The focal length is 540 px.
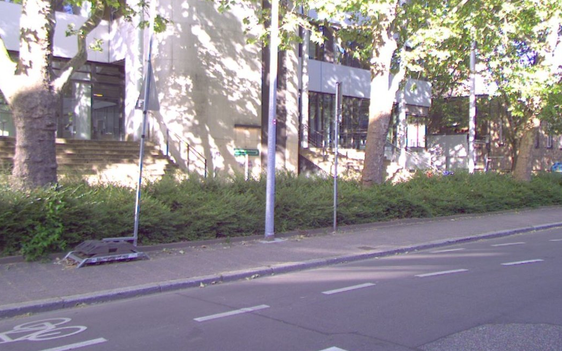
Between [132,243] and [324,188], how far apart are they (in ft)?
20.3

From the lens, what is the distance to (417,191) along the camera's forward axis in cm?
1476

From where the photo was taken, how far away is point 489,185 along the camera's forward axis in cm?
1774

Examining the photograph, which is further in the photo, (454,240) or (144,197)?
(454,240)

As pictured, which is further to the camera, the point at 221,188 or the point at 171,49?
the point at 171,49

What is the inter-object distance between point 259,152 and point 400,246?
11297mm

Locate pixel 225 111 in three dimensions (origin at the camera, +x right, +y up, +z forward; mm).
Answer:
(-2088, 2288, 19847)

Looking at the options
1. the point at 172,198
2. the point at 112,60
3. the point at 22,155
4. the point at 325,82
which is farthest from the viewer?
the point at 325,82

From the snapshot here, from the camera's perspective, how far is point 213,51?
63.9 ft

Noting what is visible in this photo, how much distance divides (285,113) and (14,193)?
49.3 feet

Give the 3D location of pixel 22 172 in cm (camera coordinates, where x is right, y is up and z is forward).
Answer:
(-410, 5, 831)

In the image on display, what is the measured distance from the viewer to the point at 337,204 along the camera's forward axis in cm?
1216

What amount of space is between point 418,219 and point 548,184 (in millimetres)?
8561

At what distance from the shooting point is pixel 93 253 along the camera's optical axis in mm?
7715

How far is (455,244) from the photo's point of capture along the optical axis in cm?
1115

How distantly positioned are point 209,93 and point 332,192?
8.18m

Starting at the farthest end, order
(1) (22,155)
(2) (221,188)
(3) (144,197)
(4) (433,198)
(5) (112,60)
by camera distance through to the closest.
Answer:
(5) (112,60)
(4) (433,198)
(2) (221,188)
(3) (144,197)
(1) (22,155)

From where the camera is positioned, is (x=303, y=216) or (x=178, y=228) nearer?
(x=178, y=228)

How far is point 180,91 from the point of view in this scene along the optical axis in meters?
18.9

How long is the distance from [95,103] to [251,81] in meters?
7.76

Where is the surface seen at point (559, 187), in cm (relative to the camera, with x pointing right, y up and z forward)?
(1034, -44, 2046)

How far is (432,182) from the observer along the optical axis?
654 inches

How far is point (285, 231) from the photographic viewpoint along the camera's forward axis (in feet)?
36.4
